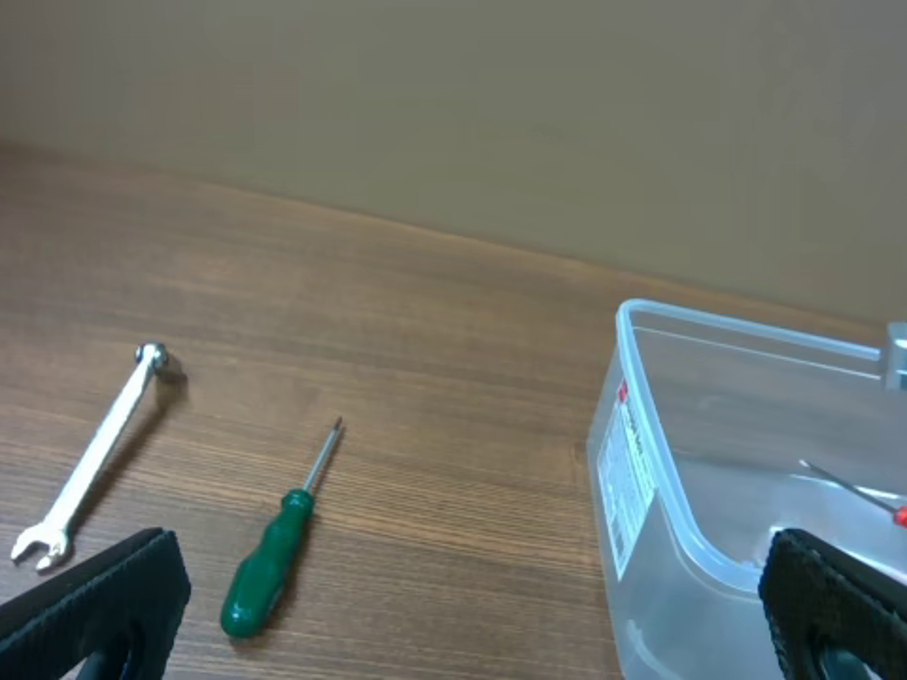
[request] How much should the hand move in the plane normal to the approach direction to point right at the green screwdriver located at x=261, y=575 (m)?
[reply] 0.088 m left and 0.123 m down.
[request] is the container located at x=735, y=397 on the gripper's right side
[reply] yep
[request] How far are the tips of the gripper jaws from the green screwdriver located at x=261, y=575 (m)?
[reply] Approximately 0.188 m.
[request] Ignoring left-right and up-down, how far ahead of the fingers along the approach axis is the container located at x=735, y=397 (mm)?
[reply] 244 mm forward.
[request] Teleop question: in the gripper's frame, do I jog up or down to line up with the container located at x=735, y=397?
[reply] Down.
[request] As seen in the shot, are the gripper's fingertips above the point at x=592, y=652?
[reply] Yep.
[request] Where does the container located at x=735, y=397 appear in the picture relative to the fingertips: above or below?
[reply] Above.
